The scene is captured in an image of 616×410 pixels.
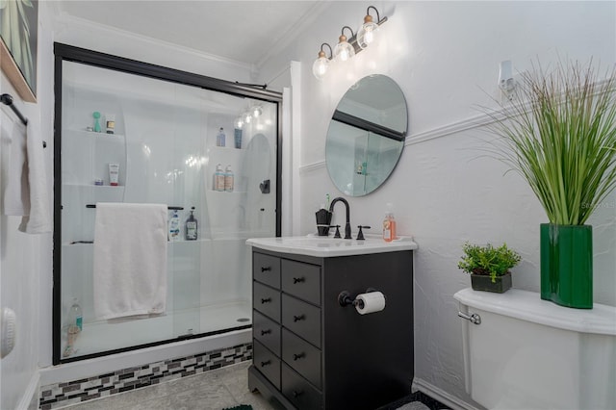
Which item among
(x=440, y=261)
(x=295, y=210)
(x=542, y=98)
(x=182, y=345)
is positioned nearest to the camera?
(x=542, y=98)

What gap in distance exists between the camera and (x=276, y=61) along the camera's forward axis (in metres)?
2.79

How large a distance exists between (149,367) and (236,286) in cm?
82

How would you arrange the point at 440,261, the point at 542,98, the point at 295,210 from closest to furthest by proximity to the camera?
the point at 542,98
the point at 440,261
the point at 295,210

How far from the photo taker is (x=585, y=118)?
2.80ft

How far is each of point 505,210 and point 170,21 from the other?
260cm

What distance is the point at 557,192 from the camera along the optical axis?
0.89 m

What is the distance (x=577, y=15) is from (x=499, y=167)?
53cm

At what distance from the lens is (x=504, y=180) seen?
118cm

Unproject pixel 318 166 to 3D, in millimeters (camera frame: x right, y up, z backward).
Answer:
(73, 276, -2266)

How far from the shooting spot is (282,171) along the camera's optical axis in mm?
2529

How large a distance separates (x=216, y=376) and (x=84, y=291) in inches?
39.6

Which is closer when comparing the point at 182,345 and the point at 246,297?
the point at 182,345

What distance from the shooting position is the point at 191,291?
233 centimetres

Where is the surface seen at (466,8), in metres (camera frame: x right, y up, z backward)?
(0.68, 0.84, -1.33)

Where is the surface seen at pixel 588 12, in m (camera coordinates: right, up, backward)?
(0.90, 0.62, -1.00)

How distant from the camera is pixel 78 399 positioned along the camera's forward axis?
172 cm

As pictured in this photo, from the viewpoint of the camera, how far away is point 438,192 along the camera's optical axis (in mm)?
1424

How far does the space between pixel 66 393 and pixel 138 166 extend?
1.43 metres

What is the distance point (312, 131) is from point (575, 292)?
1.82 meters

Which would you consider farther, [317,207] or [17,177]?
[317,207]

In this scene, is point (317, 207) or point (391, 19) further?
point (317, 207)

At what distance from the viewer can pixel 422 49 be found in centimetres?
152
